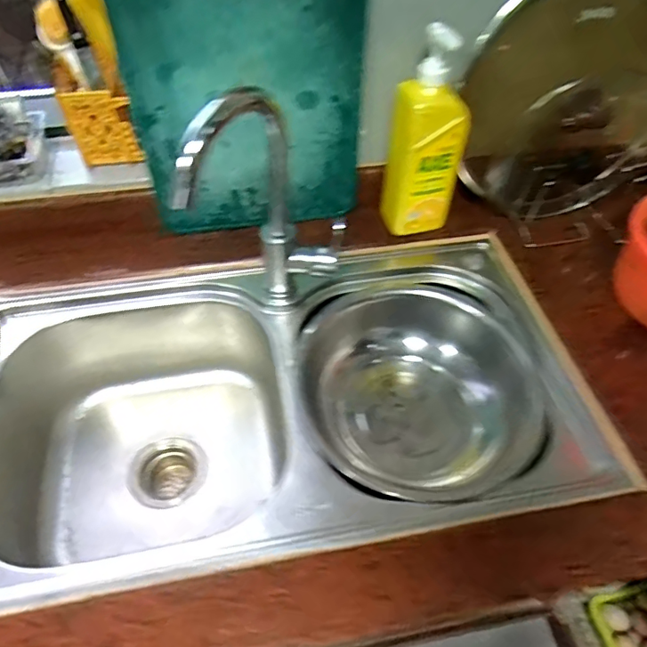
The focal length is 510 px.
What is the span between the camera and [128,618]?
18.32 inches

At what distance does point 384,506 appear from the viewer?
1.876 feet

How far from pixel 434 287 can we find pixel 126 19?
54.1cm

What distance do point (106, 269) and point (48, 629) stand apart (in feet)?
1.687

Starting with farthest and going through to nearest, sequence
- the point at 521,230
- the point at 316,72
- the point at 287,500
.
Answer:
the point at 521,230
the point at 316,72
the point at 287,500

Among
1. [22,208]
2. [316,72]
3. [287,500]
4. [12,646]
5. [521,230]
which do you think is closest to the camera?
[12,646]

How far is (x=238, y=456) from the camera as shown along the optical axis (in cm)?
80.2

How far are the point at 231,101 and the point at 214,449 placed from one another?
1.775 feet

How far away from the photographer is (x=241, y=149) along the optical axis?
711 millimetres

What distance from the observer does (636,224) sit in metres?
0.695

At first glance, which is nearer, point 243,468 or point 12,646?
point 12,646

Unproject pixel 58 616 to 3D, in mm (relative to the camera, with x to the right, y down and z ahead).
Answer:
(-243, 269, 465)

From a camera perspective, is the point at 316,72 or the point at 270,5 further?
the point at 316,72

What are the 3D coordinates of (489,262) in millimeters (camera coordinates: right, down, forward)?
(264, -96, 811)

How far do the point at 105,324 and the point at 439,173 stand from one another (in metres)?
0.542

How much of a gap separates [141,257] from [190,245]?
8.0 cm

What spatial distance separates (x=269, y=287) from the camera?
0.743m

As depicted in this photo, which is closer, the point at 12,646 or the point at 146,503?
the point at 12,646

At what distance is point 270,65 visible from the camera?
2.103 feet

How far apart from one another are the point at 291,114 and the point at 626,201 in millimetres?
606

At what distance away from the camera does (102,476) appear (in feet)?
2.633

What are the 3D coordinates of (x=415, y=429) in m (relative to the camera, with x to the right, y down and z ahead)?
(0.133, 0.153, 0.740)

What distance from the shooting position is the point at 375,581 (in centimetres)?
49.1
